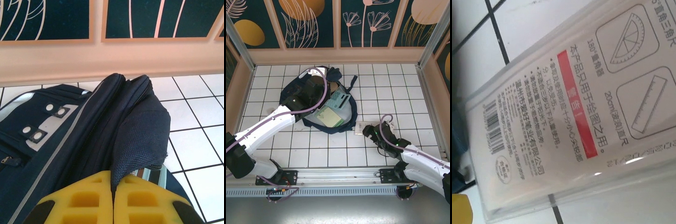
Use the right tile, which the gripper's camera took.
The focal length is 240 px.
Seen from the camera, of the spot at pixel (521,195) and the spot at pixel (602,193) the further one is the spot at pixel (521,195).
As for the spot at pixel (526,169) and the spot at pixel (465,111), the farther away is the spot at pixel (465,111).
The spot at pixel (623,64) sits 4 in from the camera.
The scene depth at the spot at pixel (546,52) is 5 in.
The distance from the camera to the spot at pixel (552,130) is 5 in.
